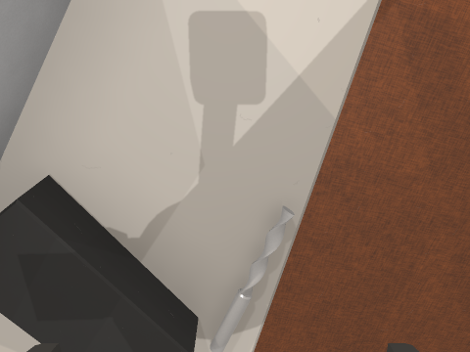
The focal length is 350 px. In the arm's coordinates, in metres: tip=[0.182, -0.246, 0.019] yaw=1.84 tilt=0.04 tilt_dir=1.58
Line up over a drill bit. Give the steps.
Drill bit: pixel (247, 290)
Spot straight below the gripper: (227, 215)
Offset right in the picture ~ 0.010 m
Offset up in the picture ~ -0.044 m
Picture right, in the arm's axes = (cos(yaw), sin(yaw)) = (cos(1.84), sin(1.84)) = (-0.266, 0.964)
Picture up, in the arm's axes = (-sin(yaw), cos(yaw)) = (-0.964, -0.266)
Move = offset right * picture right + offset up * picture up = 0.010 * (-0.266, 0.964) + (-0.044) * (-0.964, -0.266) = (0.040, 0.021) m
Target = tip + move = (0.182, -0.246) + (0.040, 0.021) = (0.222, -0.225) m
Length of the move = sqrt(0.040**2 + 0.021**2) = 0.045 m
Lined up before the move (within 0.02 m)? 0.045 >= 0.02, so no
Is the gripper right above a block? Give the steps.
Block: pixel (70, 279)
Spot straight below the gripper: (227, 215)
Offset right in the picture ~ -0.075 m
Offset up in the picture ~ -0.015 m
Picture right, in the arm's axes = (cos(yaw), sin(yaw)) = (cos(1.84), sin(1.84)) = (-0.266, 0.964)
Picture up, in the arm's axes = (-sin(yaw), cos(yaw)) = (-0.964, -0.266)
Move = offset right * picture right + offset up * picture up = -0.075 * (-0.266, 0.964) + (-0.015) * (-0.964, -0.266) = (0.034, -0.068) m
Target = tip + move = (0.182, -0.246) + (0.034, -0.068) = (0.216, -0.314) m
Length of the move = sqrt(0.034**2 + (-0.068)**2) = 0.076 m
Lined up (within 0.02 m)? 0.076 >= 0.02, so no
